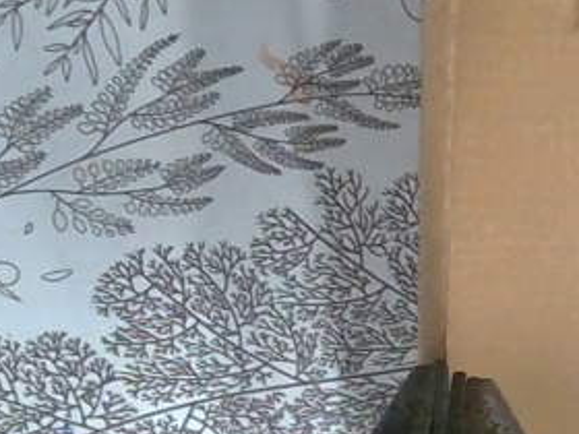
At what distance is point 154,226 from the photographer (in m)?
0.205

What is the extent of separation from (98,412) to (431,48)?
115mm

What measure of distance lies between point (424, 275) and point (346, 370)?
0.104 feet

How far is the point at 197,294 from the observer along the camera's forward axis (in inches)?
8.27

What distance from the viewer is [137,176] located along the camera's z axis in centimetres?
20.1

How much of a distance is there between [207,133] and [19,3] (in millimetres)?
43

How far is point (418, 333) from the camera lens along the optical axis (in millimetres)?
207

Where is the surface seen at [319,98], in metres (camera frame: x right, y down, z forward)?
(0.007, -0.025, 0.195)

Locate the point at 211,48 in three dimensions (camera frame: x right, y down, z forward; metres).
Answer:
(-0.015, -0.034, 0.192)

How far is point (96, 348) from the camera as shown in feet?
0.706

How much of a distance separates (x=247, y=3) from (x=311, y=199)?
43 mm

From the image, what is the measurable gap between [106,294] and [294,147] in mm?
54

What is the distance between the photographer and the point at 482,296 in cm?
20.4

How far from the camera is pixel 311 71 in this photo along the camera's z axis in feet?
0.632

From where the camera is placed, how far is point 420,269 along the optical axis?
20.3cm

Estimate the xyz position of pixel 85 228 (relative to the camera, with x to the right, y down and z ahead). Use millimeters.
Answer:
(-43, 3, 206)

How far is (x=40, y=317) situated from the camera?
21.3 centimetres
